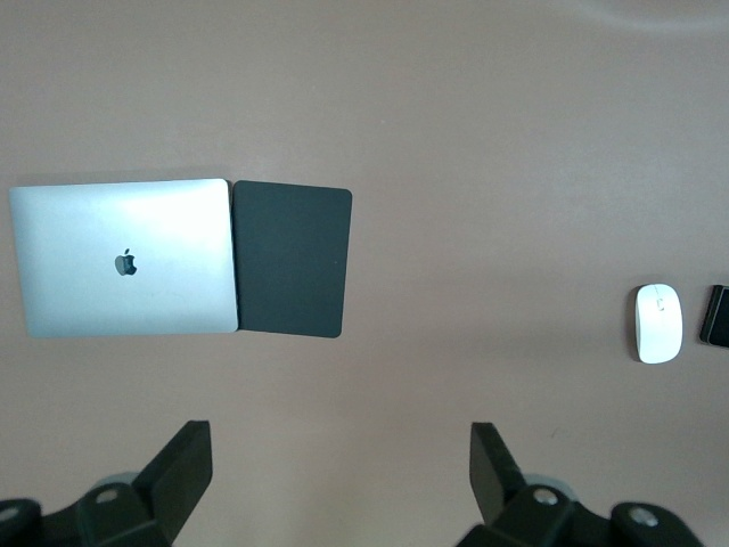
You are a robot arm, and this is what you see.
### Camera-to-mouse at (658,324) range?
Roughly 60 cm.

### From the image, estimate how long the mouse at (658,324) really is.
11 cm, roughly.

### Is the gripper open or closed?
Open, with its jaws wide apart

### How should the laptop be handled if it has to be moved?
Keep it level and grip it gently by its edges so the lid isn't scratched or dropped.

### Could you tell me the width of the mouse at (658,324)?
My estimate is 6 cm.

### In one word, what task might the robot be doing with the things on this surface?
Tidying

